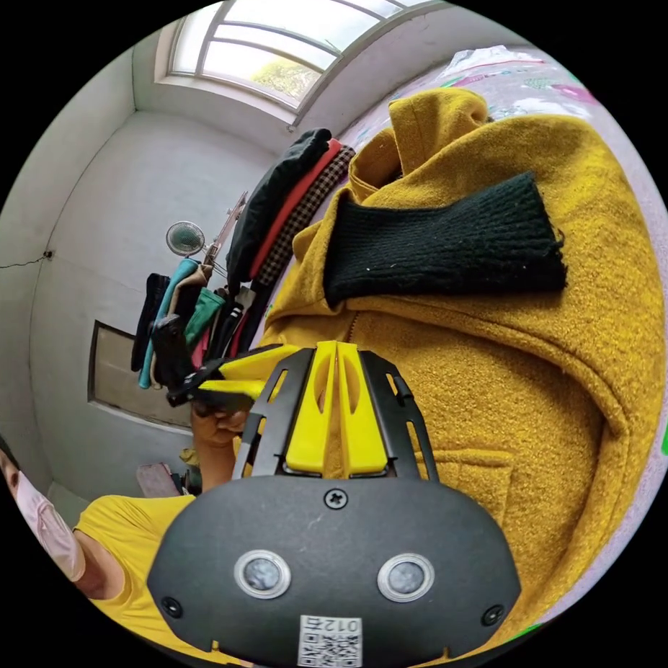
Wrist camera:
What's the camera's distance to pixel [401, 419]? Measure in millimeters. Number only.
72
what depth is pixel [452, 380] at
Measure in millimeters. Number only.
146
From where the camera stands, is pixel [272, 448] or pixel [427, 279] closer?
pixel [272, 448]
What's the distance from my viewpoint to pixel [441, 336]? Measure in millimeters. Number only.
168
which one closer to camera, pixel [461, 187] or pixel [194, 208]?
pixel [461, 187]
